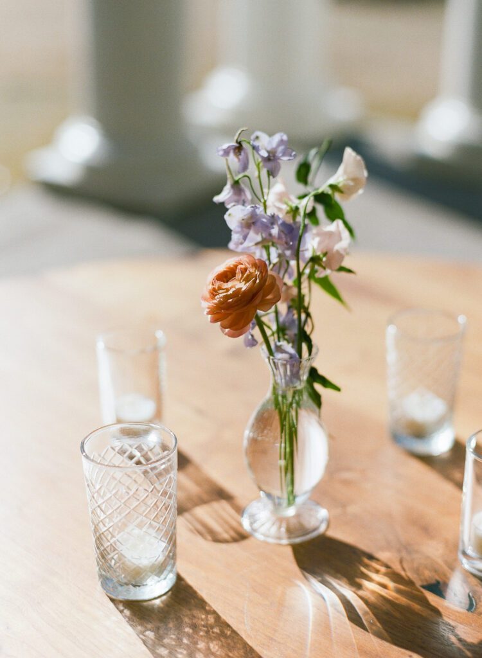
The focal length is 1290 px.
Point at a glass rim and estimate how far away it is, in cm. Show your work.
Position in the image: (132, 466)
Edges: (80, 448), (177, 443)
Size in pixels = √((177 − 80)² + (448 − 443)²) = 97 px
Real size ≈ 6.8 cm
Depth = focal length × real size ÷ size in pixels = 1290 × 6.8 ÷ 97 = 90.4 cm
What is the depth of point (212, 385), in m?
1.214
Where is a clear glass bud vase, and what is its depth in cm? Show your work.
Position in the image: (286, 457)
Edges: (284, 543), (289, 359)
Size in pixels = √((289 − 284)² + (543 − 359)²) = 184 px
Real size ≈ 14.1 cm
Depth = focal length × real size ÷ size in pixels = 1290 × 14.1 ÷ 184 = 98.9 cm
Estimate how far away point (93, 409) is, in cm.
116.6
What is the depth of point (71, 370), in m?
1.238
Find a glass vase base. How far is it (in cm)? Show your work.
Position in the image: (283, 524)
Edges: (241, 521), (327, 523)
Size in pixels = √((327 − 241)² + (523 − 521)²) = 86 px
Real size ≈ 6.7 cm
Depth = focal length × real size ÷ size in pixels = 1290 × 6.7 ÷ 86 = 100.5 cm
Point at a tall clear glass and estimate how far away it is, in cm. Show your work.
Position in the image: (133, 507)
Edges: (128, 423), (138, 599)
Size in pixels = √((138 − 128)² + (599 − 423)²) = 176 px
Real size ≈ 12.7 cm
Depth = focal length × real size ÷ size in pixels = 1290 × 12.7 ÷ 176 = 93.1 cm
